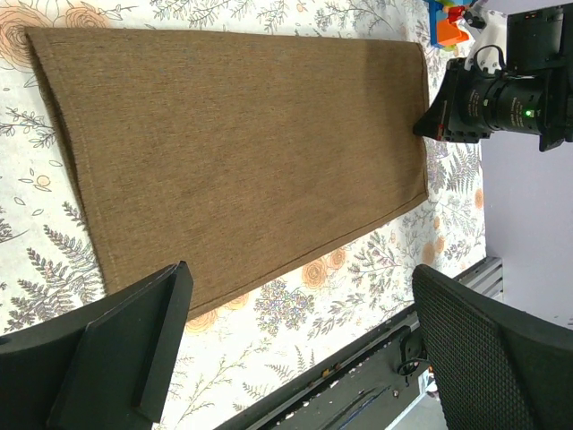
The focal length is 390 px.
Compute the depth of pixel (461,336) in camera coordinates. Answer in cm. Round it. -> 10 centimetres.
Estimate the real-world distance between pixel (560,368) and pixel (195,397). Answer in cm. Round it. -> 34 centimetres.
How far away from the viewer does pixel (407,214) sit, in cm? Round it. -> 57 centimetres.
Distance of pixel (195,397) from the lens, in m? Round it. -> 0.34 metres.
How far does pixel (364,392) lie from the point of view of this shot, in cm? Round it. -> 51 centimetres.
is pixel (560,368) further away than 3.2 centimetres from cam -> Yes.
